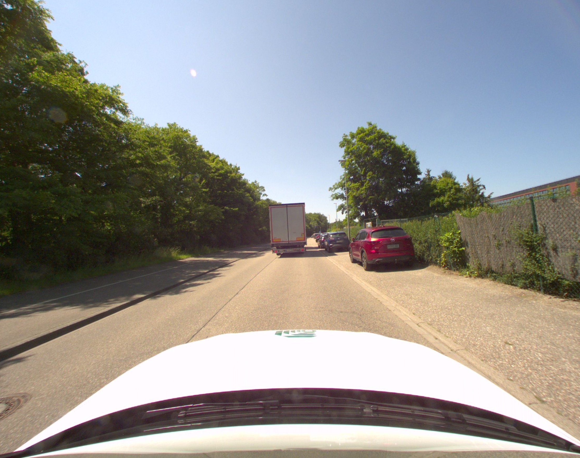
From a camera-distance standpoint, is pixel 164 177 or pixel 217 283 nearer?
pixel 217 283

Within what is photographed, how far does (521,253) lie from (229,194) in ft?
100

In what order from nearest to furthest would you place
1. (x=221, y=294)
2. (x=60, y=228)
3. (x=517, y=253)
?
(x=517, y=253)
(x=221, y=294)
(x=60, y=228)

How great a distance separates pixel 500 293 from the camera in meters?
5.15

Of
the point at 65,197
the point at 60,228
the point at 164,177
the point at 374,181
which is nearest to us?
the point at 65,197

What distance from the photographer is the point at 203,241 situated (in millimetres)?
31960

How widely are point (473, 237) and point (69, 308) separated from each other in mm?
10438

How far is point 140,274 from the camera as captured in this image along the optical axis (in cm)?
1209

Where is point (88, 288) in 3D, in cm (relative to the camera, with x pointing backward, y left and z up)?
(-898, 709, -208)

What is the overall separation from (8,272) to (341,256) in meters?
15.5

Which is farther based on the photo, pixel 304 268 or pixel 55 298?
pixel 304 268

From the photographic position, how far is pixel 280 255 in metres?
20.0

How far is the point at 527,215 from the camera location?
196 inches

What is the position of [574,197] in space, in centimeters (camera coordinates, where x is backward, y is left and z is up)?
(-409, -462, 51)

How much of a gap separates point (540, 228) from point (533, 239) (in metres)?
0.23

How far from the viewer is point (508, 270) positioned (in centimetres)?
558

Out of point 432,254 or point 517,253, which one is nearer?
point 517,253

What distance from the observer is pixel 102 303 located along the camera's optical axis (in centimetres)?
678

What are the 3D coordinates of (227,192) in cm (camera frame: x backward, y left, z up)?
(-3469, 850, 488)

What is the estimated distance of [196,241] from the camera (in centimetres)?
2830

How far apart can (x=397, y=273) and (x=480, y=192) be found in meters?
42.9

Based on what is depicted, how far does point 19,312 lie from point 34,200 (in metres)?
4.71

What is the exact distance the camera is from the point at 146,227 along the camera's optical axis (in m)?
21.7
